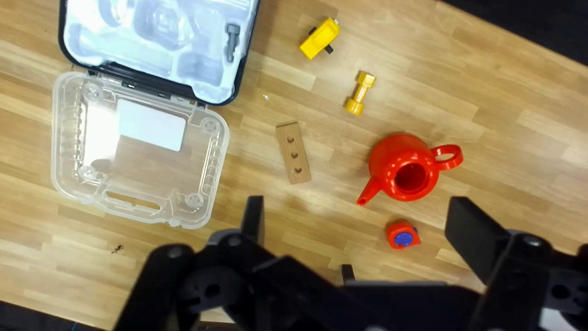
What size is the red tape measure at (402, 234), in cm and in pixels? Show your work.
True size ~ 5.5 cm
Endpoints: (388, 239), (417, 230)
Size in pixels = sqrt((417 - 388)**2 + (239 - 230)**2) = 30 px
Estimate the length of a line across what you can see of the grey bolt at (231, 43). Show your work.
True size ~ 5.6 cm
Endpoints: (230, 62), (233, 23)
Size in pixels = sqrt((233 - 230)**2 + (62 - 23)**2) = 39 px
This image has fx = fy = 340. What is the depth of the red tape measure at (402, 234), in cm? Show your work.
Depth = focal length * true size / size in pixels = 340 * 5.5 / 30 = 62.3 cm
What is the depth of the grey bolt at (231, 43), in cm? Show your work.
Depth = focal length * true size / size in pixels = 340 * 5.6 / 39 = 48.8 cm
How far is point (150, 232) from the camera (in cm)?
70.8
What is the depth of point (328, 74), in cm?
56.7
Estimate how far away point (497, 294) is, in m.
0.083
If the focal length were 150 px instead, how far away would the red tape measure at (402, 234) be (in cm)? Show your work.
Depth = focal length * true size / size in pixels = 150 * 5.5 / 30 = 27.5 cm
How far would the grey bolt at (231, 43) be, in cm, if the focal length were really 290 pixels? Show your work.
Depth = focal length * true size / size in pixels = 290 * 5.6 / 39 = 41.6 cm
